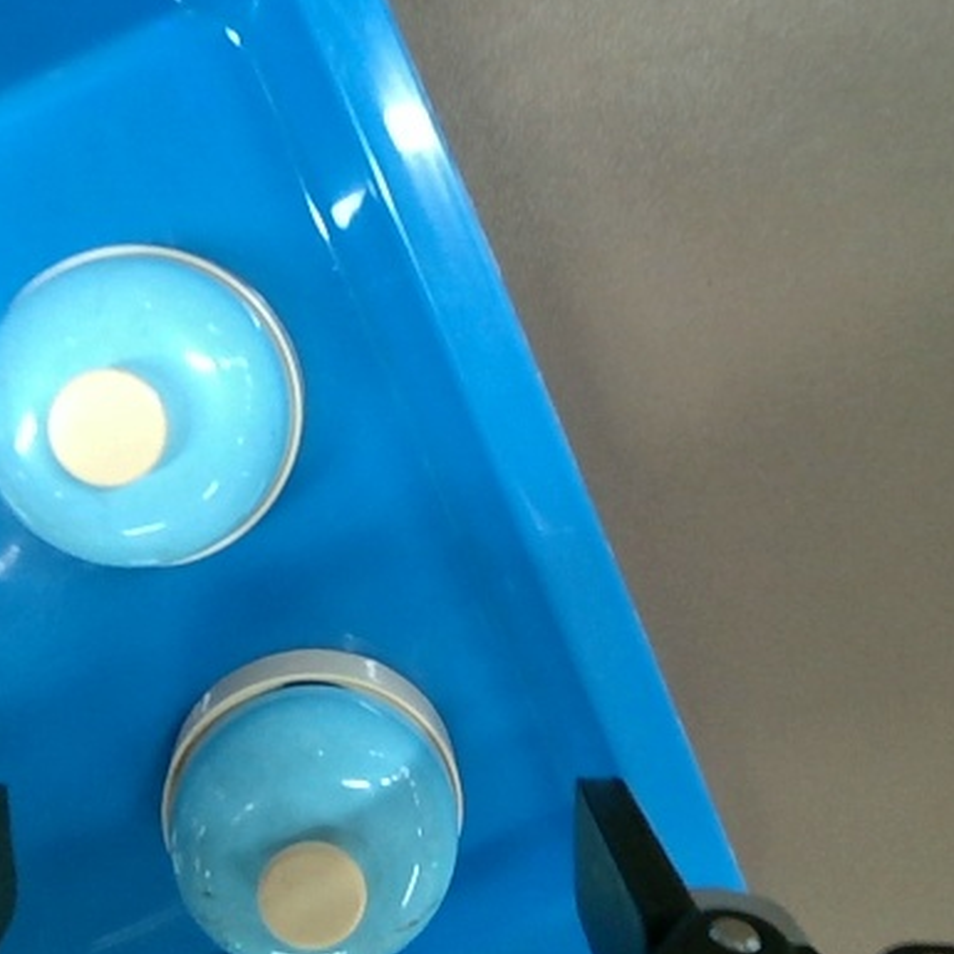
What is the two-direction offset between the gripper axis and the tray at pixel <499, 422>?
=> 3.7 cm right, 6.3 cm up
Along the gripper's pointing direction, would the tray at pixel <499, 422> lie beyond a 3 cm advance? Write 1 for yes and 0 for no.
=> 0
